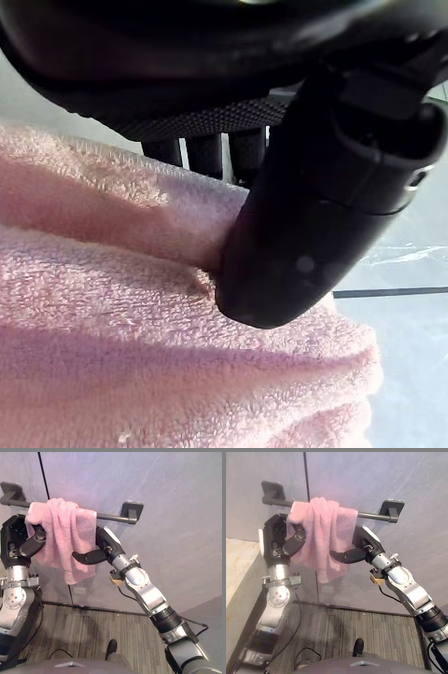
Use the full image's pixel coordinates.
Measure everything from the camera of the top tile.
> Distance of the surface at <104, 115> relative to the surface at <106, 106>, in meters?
0.005 m
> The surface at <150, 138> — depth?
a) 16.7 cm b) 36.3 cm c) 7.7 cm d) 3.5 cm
c
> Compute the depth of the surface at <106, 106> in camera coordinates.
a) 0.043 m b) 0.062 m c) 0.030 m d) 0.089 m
b
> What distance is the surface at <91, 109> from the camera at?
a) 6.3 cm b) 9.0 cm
a
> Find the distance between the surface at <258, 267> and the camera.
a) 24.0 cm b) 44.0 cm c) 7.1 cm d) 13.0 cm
c
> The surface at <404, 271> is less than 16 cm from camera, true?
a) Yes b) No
b
